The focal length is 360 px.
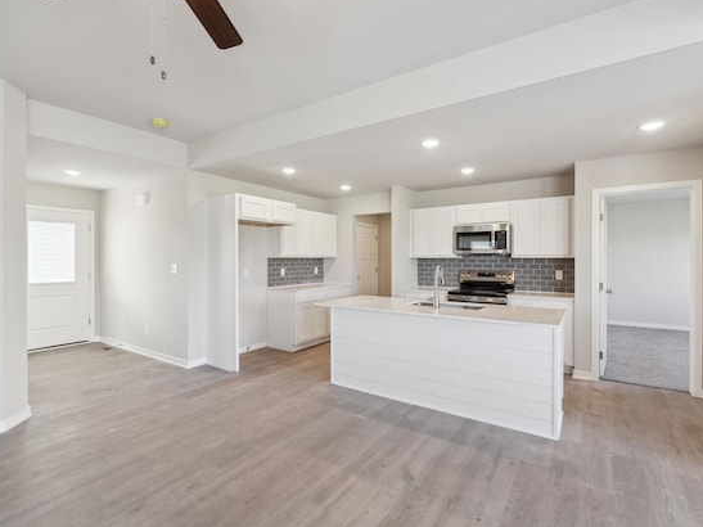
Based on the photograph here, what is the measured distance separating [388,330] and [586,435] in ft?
5.80

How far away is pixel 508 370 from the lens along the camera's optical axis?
114 inches

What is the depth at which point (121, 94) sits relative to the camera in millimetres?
3068

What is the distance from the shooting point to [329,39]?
2.24m

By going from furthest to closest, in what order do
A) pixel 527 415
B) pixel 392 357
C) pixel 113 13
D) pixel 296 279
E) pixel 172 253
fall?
pixel 296 279 > pixel 172 253 > pixel 392 357 > pixel 527 415 > pixel 113 13

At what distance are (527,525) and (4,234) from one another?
4091 mm

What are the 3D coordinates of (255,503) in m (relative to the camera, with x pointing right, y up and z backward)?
(-0.54, -1.34, -2.04)

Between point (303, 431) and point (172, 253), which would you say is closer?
point (303, 431)

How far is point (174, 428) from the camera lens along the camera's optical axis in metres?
2.92

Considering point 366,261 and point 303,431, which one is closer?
point 303,431

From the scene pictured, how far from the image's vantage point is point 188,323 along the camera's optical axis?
446cm

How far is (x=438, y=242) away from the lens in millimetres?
5442

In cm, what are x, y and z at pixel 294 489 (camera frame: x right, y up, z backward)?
(-33, -134, -215)

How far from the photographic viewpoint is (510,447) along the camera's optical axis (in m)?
2.59

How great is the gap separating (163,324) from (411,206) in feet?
13.3

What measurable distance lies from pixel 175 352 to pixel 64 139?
8.69 feet

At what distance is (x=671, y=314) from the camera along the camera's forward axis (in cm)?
648

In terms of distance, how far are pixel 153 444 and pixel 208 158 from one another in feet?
9.67

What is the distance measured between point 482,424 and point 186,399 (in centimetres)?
273

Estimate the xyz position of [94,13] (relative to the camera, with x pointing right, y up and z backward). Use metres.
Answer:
(-1.47, 1.43, -2.07)

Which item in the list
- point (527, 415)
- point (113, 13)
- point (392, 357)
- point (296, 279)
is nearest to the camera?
point (113, 13)

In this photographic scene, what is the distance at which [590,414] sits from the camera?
122 inches

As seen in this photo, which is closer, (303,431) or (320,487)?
(320,487)
